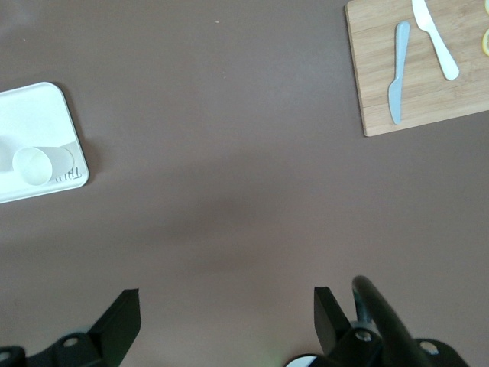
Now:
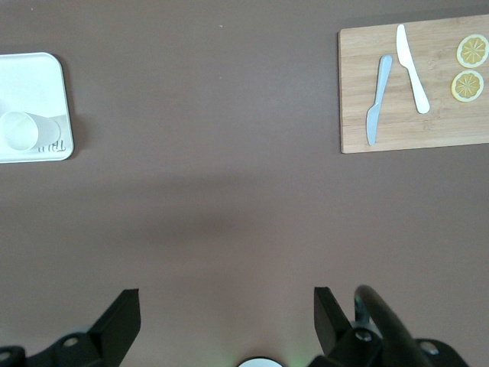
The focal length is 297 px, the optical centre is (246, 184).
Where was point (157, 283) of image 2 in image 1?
[193, 294]
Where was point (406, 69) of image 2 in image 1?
[427, 33]
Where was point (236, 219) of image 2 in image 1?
[263, 221]
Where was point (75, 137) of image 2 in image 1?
[88, 161]
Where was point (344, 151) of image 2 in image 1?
[367, 134]
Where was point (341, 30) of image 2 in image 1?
[348, 3]
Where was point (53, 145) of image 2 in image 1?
[69, 173]
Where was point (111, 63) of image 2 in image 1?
[111, 80]
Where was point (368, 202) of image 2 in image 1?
[401, 184]
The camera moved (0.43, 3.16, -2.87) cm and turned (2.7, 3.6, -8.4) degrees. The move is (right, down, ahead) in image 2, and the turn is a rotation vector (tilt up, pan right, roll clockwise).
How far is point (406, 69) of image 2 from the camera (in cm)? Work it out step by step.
In image 1: (427, 33)
Lens distortion: small
With the camera's turn undone = (427, 33) rotated by (-2.7, -3.6, 8.4) degrees = (417, 80)
Parallax in x = 417 - 406 = 11 px
Pixels from centre = 417 - 246 = 171 px
Depth = (focal length · move right - pixels from centre · move ahead) / parallax = (297 · 0.43 - 171 · (-2.87)) / 11 = (127.71 - (-490.77)) / 11 = 618.48 / 11 = 56.2 cm
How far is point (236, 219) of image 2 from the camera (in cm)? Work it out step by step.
In image 1: (263, 221)
Lens distortion: small
With the camera's turn undone = (263, 221) rotated by (-2.7, -3.6, 8.4) degrees = (238, 236)
Parallax in y = 236 - 219 = 17 px
Pixels from centre = 236 - 184 = 52 px
Depth = (focal length · move down - pixels from centre · move ahead) / parallax = (297 · 3.16 - 52 · (-2.87)) / 17 = (938.52 - (-149.24)) / 17 = 1087.76 / 17 = 64.0 cm
